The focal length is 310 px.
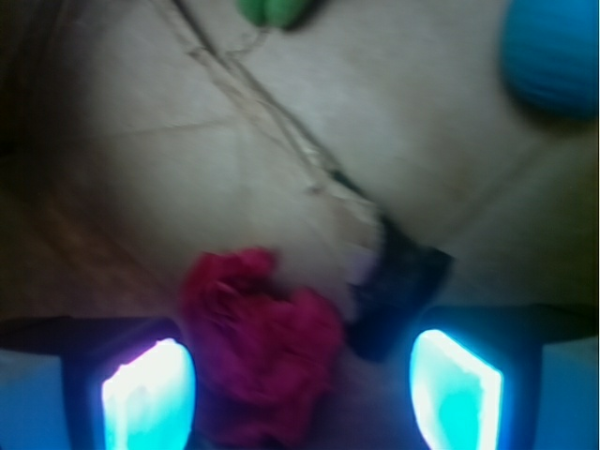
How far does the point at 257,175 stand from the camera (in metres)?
0.112

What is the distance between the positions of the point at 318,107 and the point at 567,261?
0.309ft

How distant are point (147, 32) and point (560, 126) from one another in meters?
0.139

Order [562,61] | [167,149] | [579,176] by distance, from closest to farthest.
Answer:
[562,61]
[579,176]
[167,149]

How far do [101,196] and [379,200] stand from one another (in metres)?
0.113

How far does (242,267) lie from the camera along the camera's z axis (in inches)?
4.19

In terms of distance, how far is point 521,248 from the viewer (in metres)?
0.094

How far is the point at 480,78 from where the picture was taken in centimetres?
9.1

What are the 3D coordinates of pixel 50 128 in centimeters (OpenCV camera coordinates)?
(-9.8, -4.2, 12.2)

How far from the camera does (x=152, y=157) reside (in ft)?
0.392

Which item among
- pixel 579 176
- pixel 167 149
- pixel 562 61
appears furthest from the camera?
pixel 167 149

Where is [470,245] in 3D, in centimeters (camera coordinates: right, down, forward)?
(6.1, 0.5, 10.0)

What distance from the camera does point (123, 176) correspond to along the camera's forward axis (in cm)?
12.5

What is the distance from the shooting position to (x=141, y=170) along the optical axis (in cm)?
12.2

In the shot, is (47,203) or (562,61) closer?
(562,61)

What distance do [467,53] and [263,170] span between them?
75mm

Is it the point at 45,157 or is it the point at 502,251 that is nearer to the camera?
the point at 502,251

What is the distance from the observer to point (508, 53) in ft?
0.243

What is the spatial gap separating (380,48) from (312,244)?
0.223ft

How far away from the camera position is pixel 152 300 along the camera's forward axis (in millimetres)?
133

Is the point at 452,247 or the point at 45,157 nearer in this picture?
the point at 452,247

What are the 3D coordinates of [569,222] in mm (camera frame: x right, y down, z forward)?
(88, -2, 88)
